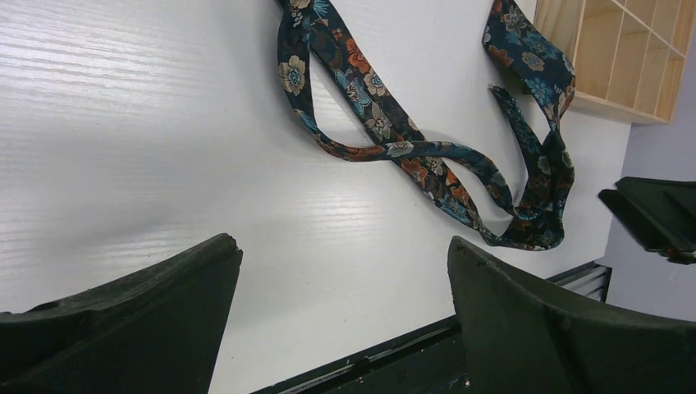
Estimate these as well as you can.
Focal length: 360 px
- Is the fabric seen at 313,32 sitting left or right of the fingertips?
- left
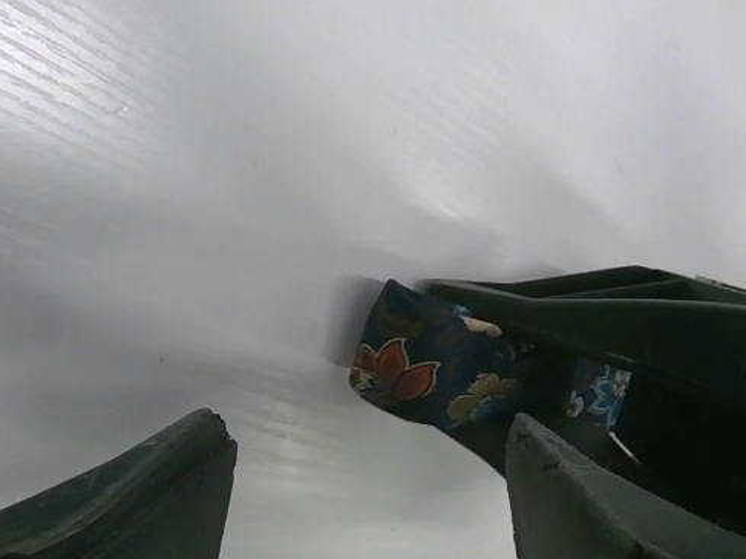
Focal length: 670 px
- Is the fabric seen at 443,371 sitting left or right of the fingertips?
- right
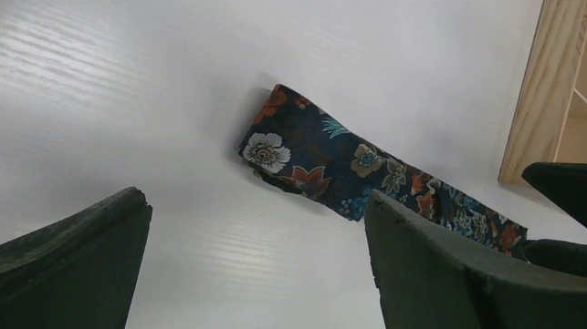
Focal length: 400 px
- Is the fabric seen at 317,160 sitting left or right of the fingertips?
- right
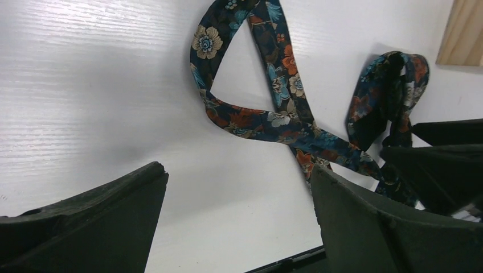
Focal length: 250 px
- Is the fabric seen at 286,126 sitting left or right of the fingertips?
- right
